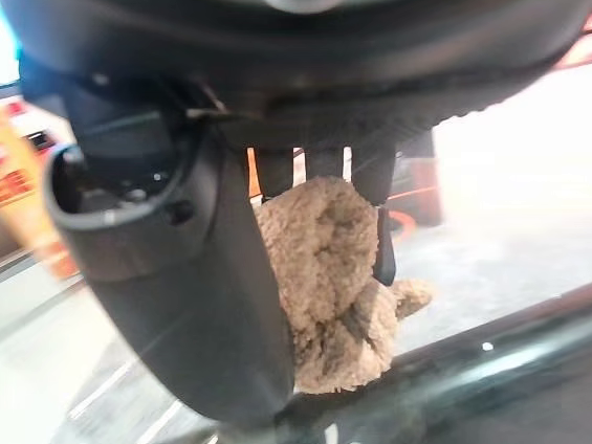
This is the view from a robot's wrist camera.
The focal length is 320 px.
Which object lies further away from the lens, pixel (111, 289) or pixel (412, 295)? Pixel (412, 295).
How far does pixel (301, 226) lie from the point of view of this shot? About 3.6 in.
Pixel (209, 347) to pixel (301, 226), how far? About 1.6 in.
camera to pixel (221, 127) distance pls About 2.5 in.
Tell me how far into the scene pixel (209, 347) sits, measured from the camera. About 2.7 in.
